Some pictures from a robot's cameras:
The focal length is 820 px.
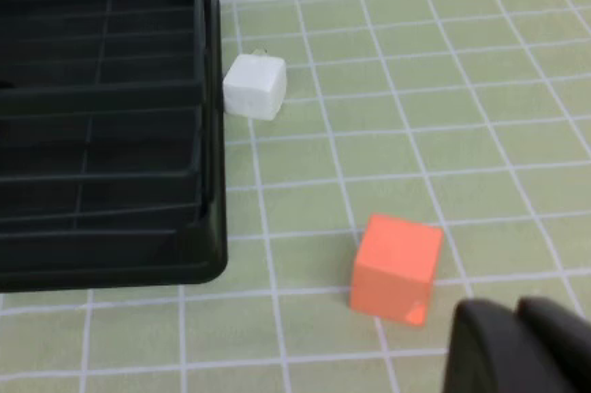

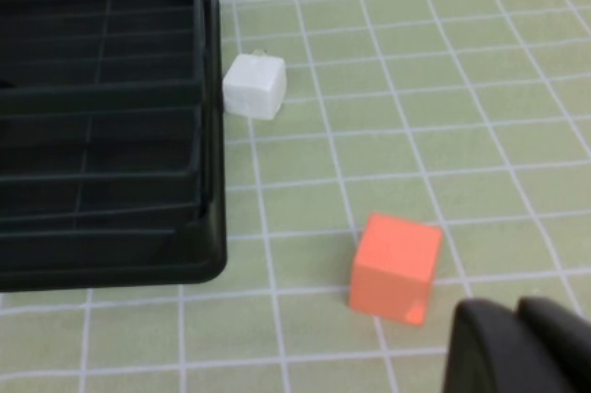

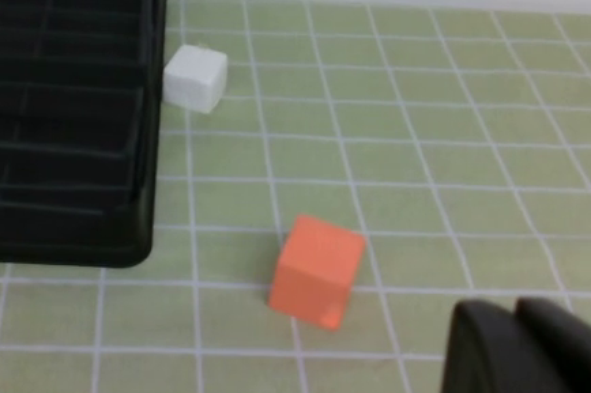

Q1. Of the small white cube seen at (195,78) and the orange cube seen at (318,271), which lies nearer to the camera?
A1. orange cube

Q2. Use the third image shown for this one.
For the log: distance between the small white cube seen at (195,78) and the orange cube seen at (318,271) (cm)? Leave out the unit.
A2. 19.2

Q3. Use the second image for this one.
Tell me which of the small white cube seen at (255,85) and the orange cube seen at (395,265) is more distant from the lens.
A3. small white cube

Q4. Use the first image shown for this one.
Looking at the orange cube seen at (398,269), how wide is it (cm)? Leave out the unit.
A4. 3.9

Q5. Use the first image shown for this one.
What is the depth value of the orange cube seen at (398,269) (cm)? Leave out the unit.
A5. 40.9

